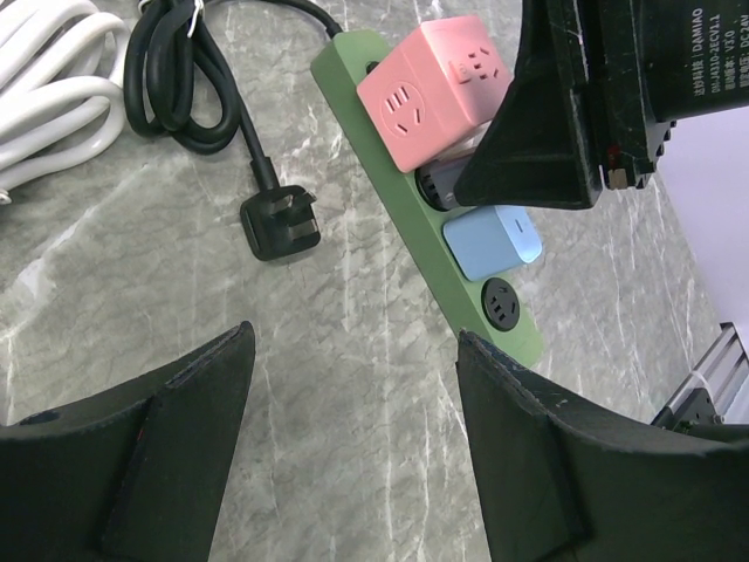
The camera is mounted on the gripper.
the black plug located at (279, 221) left or right of hand ... left
the blue charger horizontal side vs hand ... right
approach-axis distance from the gripper tips to the blue charger (centimeters) ... 10.7
the black plug located at (279, 221) ahead of fingertips along the tool axis (centimeters) ... 9.1
